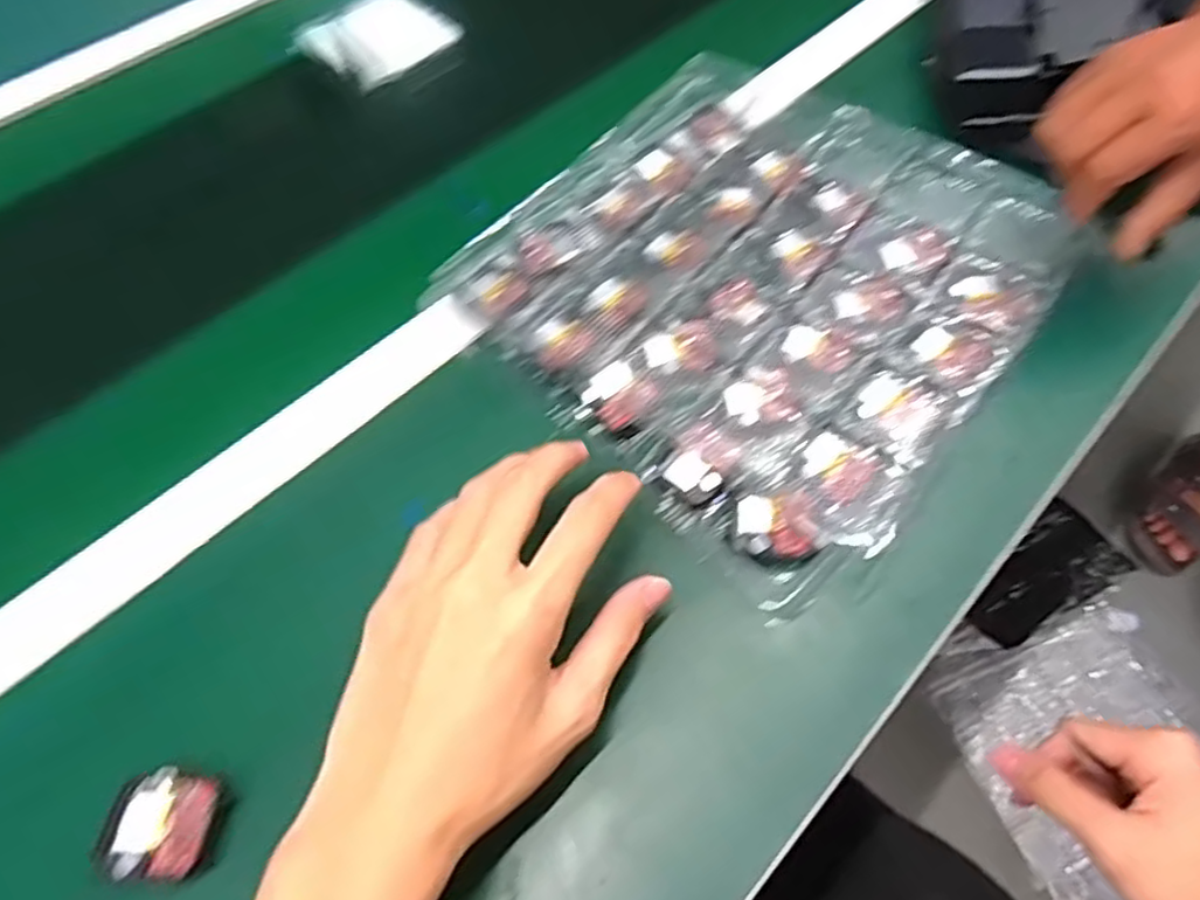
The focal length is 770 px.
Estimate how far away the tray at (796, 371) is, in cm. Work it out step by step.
Edges: (530, 196), (888, 546)
Real size ≈ 29.3 cm
Size in pixels = √((888 − 530)² + (546 − 196)²) = 501 px
Distance = focal length × real size / size in pixels = 770 × 29.3 / 501 = 45.0 cm
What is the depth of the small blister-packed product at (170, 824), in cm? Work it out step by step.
Edges: (105, 824), (221, 824)
Real size ≈ 4.8 cm
Size in pixels = 221 − 105 = 116 px
Distance = focal length × real size / size in pixels = 770 × 4.8 / 116 = 31.9 cm
